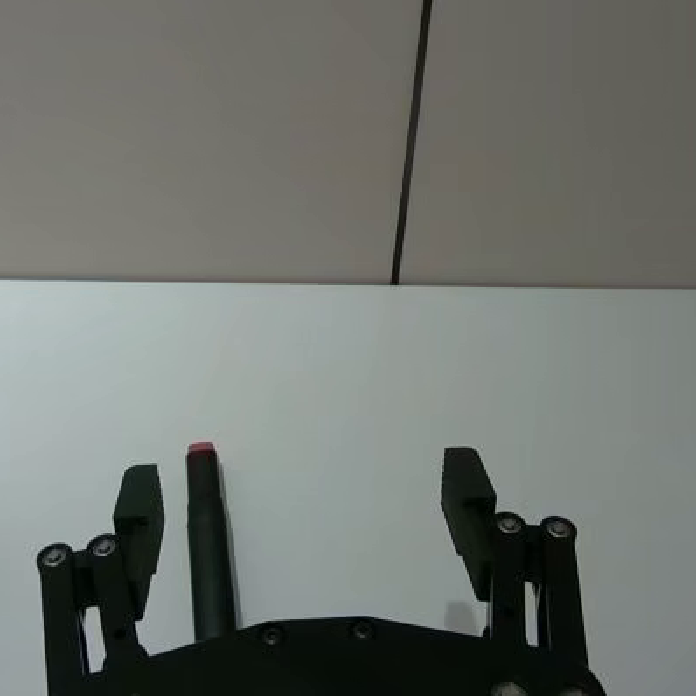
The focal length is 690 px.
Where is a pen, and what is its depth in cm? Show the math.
Location: (207, 548)
Opposite edges: (187, 542), (229, 539)
Size in the image = sqrt((229 - 187)^2 + (542 - 539)^2) = 42 px
Actual size ≈ 1.7 cm
Distance = focal length * actual size / size in the image = 690 * 1.7 / 42 = 27.9 cm
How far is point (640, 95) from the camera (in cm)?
31.7
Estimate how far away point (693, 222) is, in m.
0.361
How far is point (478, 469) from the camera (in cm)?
15.9
